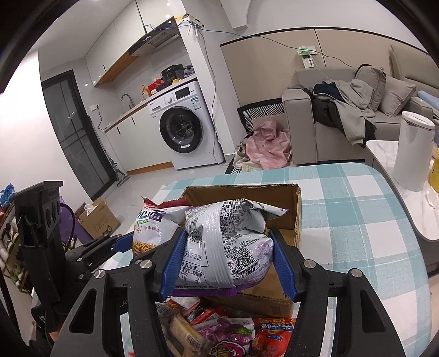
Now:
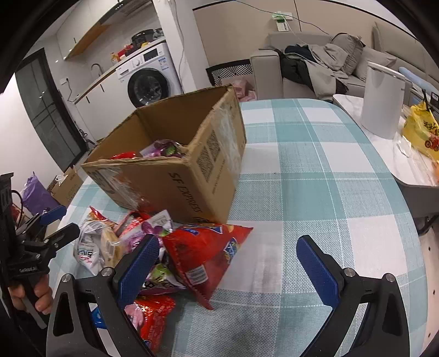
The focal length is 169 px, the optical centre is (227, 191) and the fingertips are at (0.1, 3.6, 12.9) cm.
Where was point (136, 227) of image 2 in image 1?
[210, 319]
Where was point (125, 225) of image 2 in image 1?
[195, 312]
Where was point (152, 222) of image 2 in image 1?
[232, 320]
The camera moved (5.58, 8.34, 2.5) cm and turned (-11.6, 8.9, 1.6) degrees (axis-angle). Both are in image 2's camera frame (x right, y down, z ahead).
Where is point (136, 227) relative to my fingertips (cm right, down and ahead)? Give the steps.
Match in image 1: (210, 319)
Lens distortion: too large to triangulate
Depth ≈ 16.1 cm
Right of the camera ≈ -9.9 cm
Down from the camera ≈ 3.9 cm
Offset = (right, down, depth) - fingertips = (-9.9, 3.9, 16.1) - (0.1, 3.6, 12.9) = (-10.0, 0.3, 3.2) cm
Would closing now pinch that exact spot? no
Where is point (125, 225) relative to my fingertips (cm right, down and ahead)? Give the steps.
Match in image 1: (195, 312)
Lens distortion: too large to triangulate
Depth ≈ 17.4 cm
Right of the camera ≈ -12.4 cm
Down from the camera ≈ 4.1 cm
Offset = (right, down, depth) - fingertips = (-12.4, 4.1, 17.4) - (0.1, 3.6, 12.9) = (-12.5, 0.5, 4.5) cm
Would closing now pinch that exact spot? no
